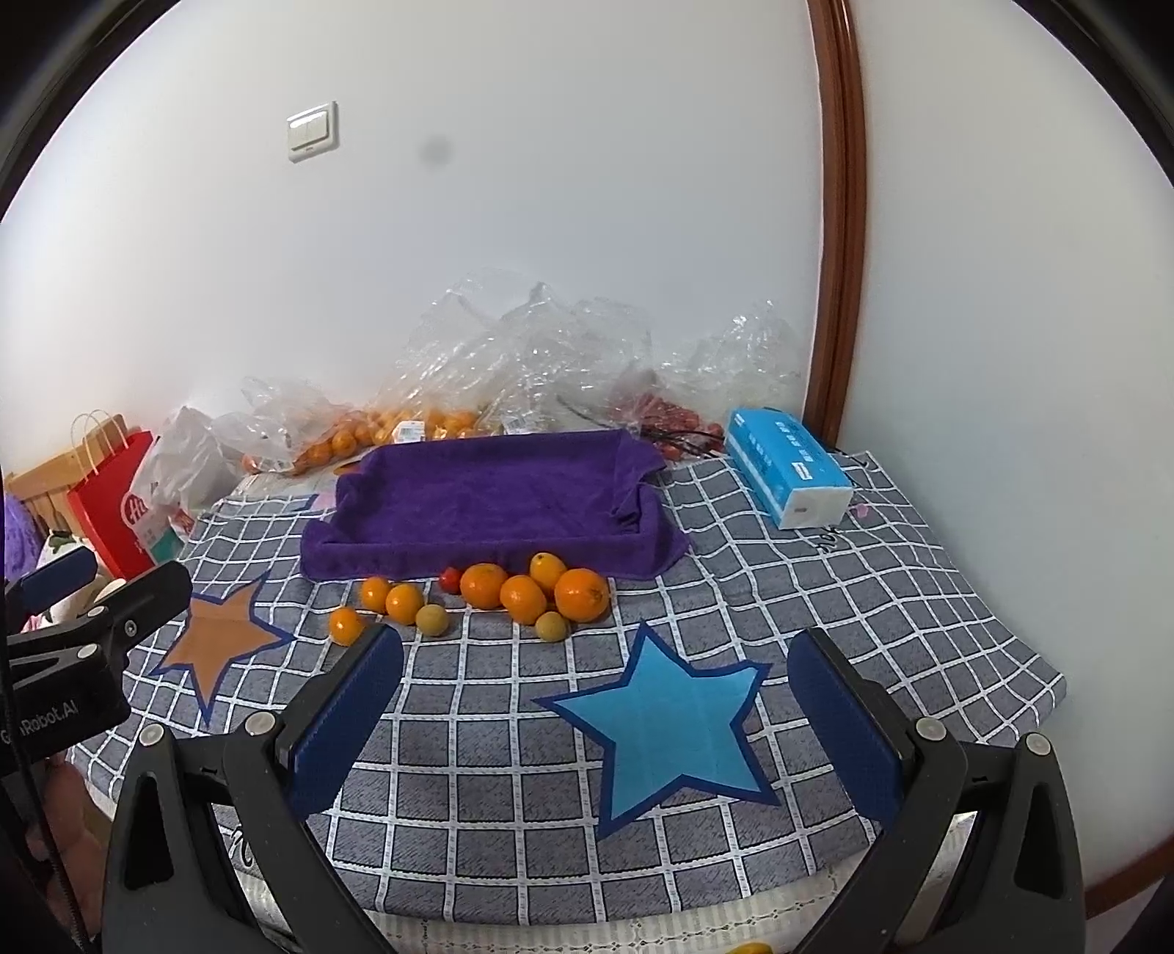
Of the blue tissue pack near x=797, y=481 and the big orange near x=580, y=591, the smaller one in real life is the big orange.
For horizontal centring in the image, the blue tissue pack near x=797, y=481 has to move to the left.
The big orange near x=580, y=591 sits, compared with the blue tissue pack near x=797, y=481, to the left in the photo.
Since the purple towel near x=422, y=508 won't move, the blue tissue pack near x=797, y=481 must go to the left in the image to meet it.
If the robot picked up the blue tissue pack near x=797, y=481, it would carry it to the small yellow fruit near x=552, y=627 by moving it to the left in the frame.
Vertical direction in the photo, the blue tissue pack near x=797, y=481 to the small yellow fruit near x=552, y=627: down.
